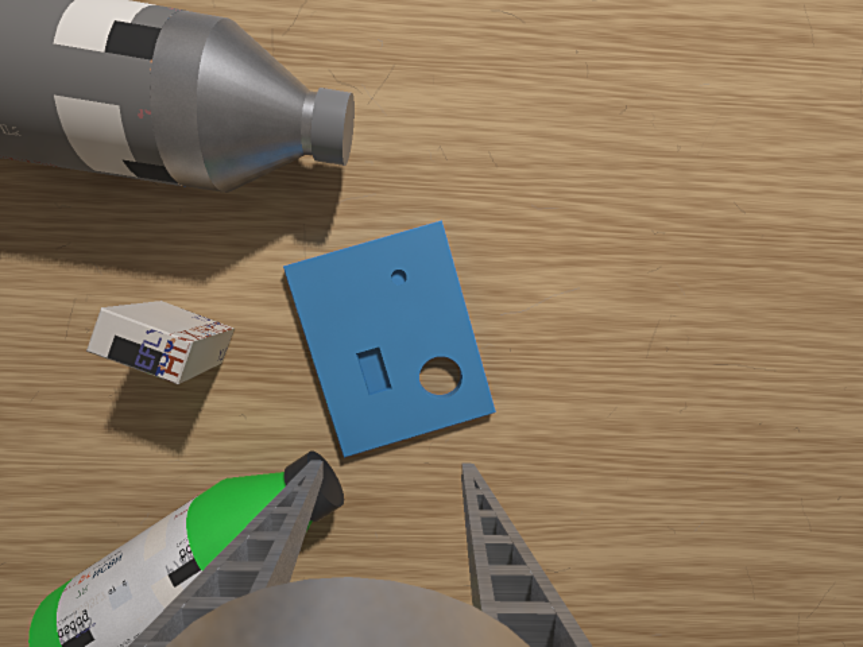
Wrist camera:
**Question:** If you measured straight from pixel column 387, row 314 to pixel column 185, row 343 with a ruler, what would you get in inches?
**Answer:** 3.6 in

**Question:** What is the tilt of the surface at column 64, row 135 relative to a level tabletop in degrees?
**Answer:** 47 degrees

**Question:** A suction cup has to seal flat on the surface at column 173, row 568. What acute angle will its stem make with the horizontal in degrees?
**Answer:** 68 degrees

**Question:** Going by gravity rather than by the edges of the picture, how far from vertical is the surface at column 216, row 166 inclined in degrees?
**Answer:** 27 degrees

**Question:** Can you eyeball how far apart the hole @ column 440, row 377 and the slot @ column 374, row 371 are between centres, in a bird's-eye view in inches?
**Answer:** 1.3 in

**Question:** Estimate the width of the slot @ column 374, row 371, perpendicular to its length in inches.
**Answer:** 0.5 in

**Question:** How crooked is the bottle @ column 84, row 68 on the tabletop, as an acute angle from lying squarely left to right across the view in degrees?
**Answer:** 8 degrees

